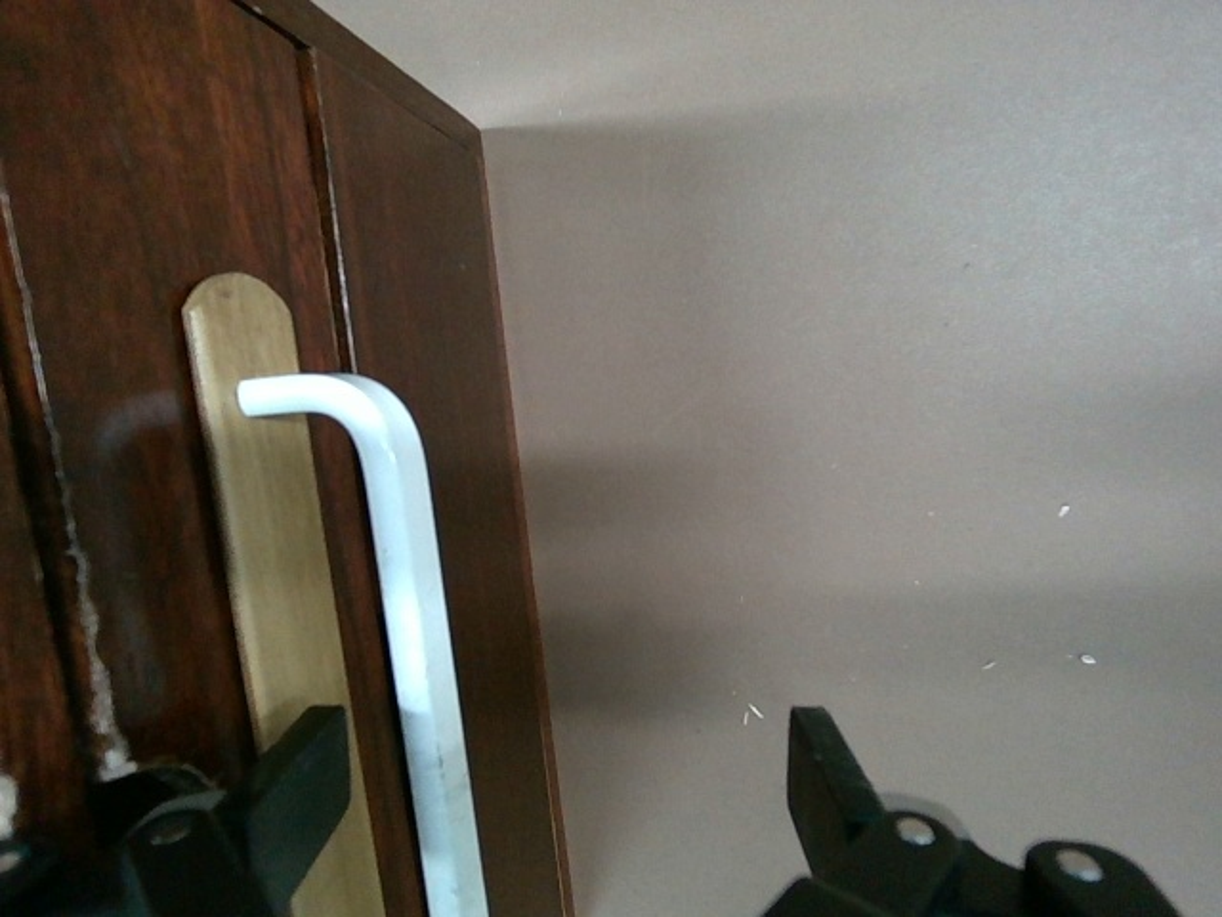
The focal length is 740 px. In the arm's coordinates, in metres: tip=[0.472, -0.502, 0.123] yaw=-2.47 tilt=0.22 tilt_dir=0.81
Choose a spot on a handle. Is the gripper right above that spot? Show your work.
Handle: pixel (411, 633)
Where the gripper would land: (664, 583)
Offset right in the image ≈ -0.024 m
Offset up in the image ≈ 0.033 m, ignoring height (the point only appears below the landing spot because of the viewpoint)
Image right, in the arm's axes = (cos(yaw), sin(yaw)) = (cos(-2.47), sin(-2.47)) = (-0.783, -0.622)
Image up, in the arm's axes = (-sin(yaw), cos(yaw)) = (0.622, -0.783)
Move = offset right * image right + offset up * image up = -0.024 * (-0.783, -0.622) + 0.033 * (0.622, -0.783) = (0.039, -0.011) m
Target = tip + move = (0.472, -0.502) + (0.039, -0.011) = (0.511, -0.513) m
Length of the move = sqrt(0.039^2 + (-0.011)^2) = 0.041 m
Lined up (within 0.02 m)? 0.041 >= 0.02, so no
